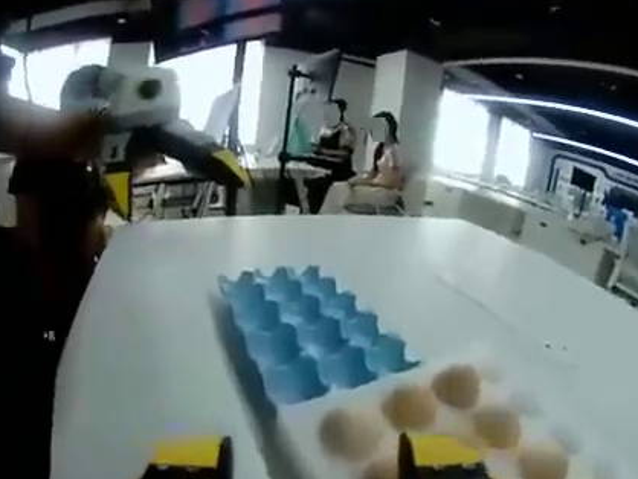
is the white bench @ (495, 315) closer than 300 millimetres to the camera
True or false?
false
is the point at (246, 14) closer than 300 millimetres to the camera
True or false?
false
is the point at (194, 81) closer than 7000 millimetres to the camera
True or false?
true
